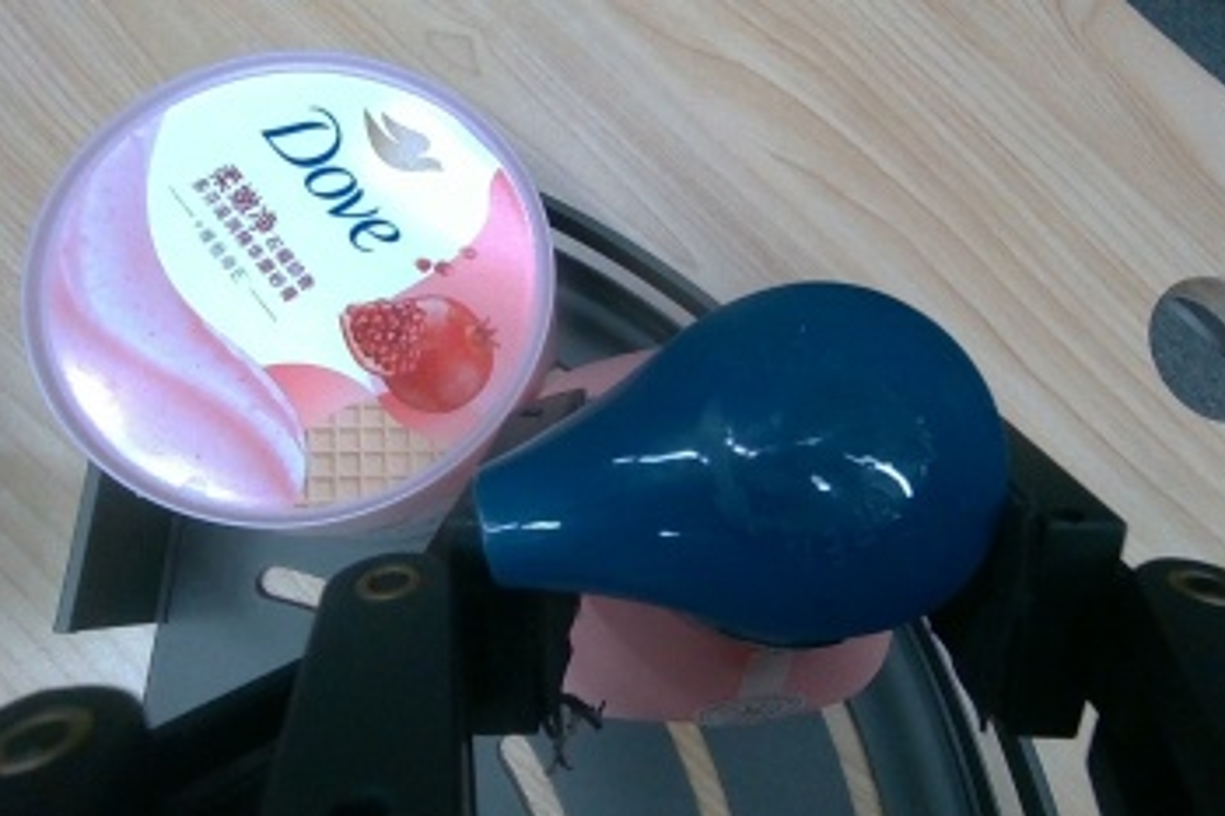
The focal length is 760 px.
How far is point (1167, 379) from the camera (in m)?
0.241
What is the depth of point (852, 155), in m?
0.244
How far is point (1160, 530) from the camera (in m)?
0.229
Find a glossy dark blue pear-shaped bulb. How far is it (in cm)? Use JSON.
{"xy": [768, 492], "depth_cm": 7.1}
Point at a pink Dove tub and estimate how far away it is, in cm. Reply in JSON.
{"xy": [288, 285], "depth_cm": 14.2}
